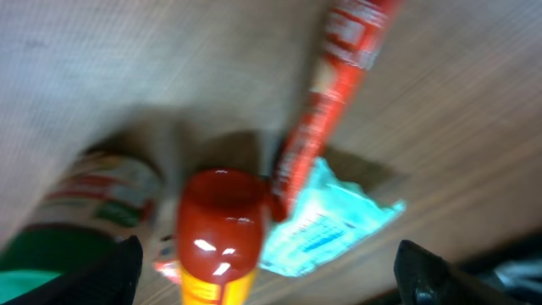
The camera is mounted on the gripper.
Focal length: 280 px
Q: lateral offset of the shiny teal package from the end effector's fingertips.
Approximately 1.8 inches right.
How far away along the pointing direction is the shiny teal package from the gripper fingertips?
The shiny teal package: 3.0 inches.
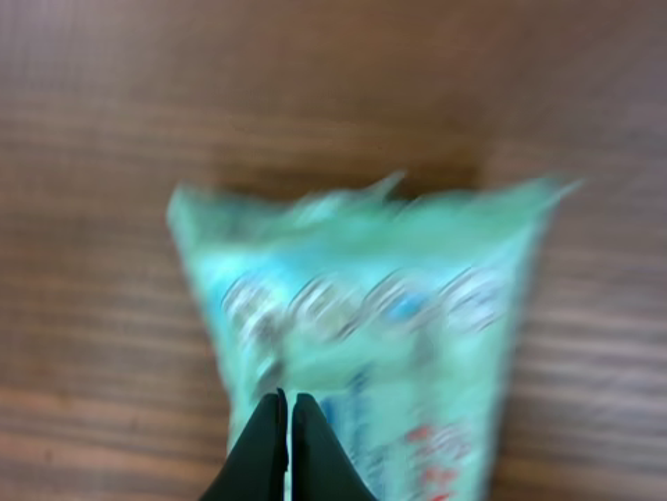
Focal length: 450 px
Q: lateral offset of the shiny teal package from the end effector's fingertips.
Approximately 0.7 inches right.
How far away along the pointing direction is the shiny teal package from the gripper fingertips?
The shiny teal package: 0.9 inches.
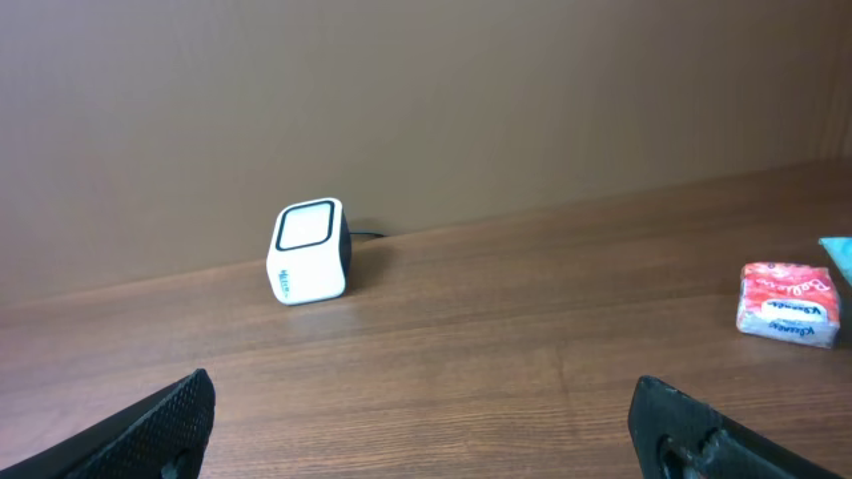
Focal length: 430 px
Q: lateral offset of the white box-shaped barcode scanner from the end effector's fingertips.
Approximately 5.3 inches left.
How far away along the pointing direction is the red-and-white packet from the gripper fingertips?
The red-and-white packet: 7.9 inches.
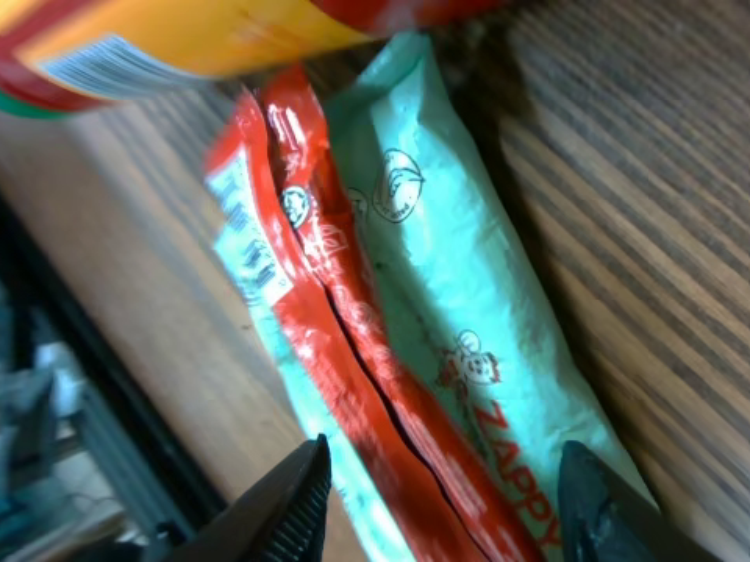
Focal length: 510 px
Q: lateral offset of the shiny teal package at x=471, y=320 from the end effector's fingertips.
Approximately 0.2 inches right.
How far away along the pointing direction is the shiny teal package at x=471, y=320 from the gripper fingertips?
The shiny teal package at x=471, y=320: 0.5 inches.
